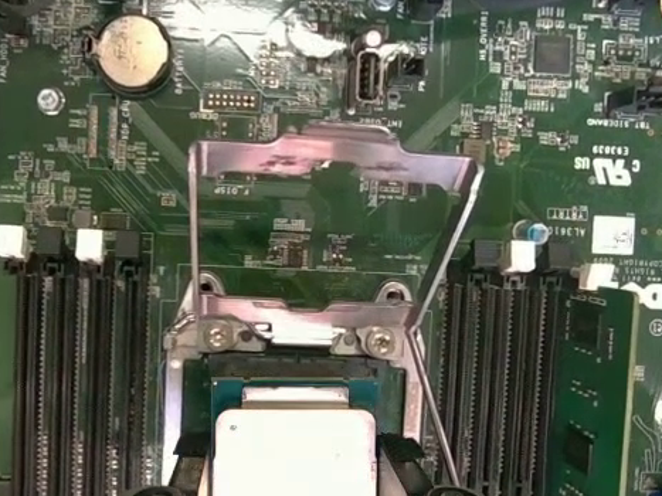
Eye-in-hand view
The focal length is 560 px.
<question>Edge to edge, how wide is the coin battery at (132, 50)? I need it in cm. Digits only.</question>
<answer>2.2</answer>
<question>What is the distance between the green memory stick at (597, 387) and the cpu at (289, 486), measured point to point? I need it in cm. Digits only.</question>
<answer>8.5</answer>
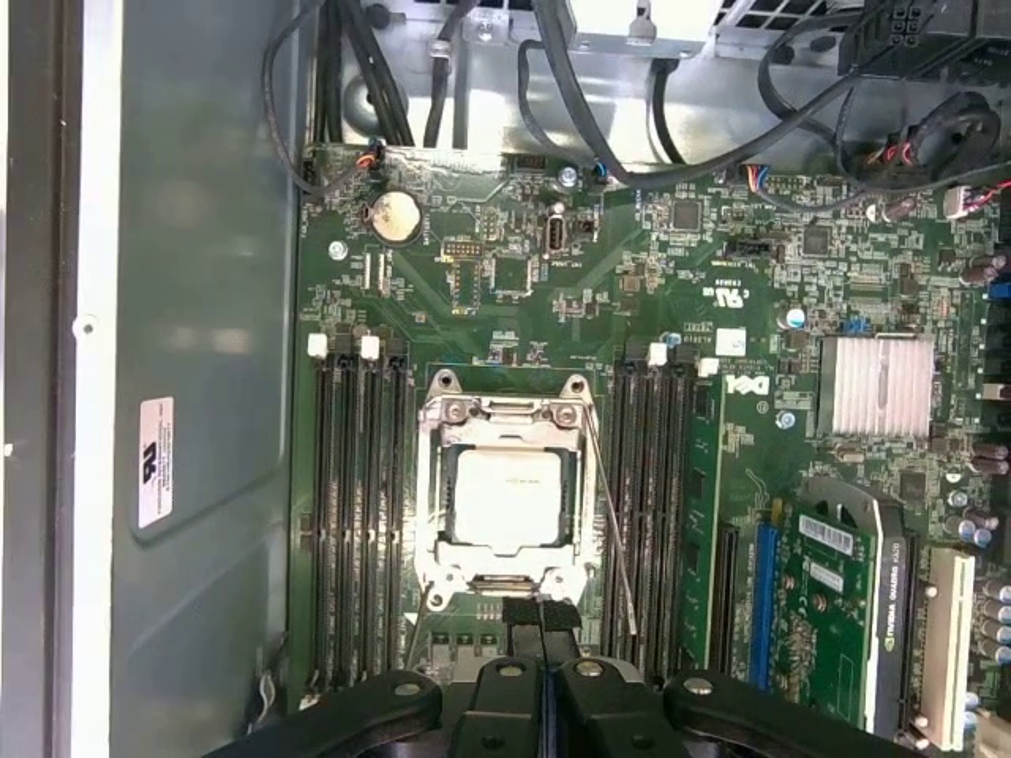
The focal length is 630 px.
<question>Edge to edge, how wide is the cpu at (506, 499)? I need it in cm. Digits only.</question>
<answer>4.5</answer>
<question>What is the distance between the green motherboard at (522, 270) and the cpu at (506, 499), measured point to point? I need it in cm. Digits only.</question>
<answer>9.7</answer>
